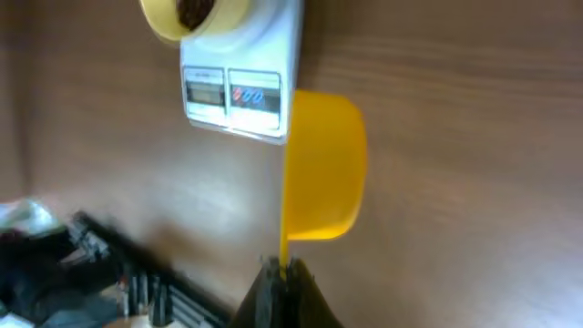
Which way is the white digital scale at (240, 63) from the gripper, left or right? Tell me briefly.
The white digital scale lies to the gripper's left.
Say the depth of the white digital scale. I need it in cm. Answer in a sentence.
The estimated depth of the white digital scale from the camera is 30 cm.
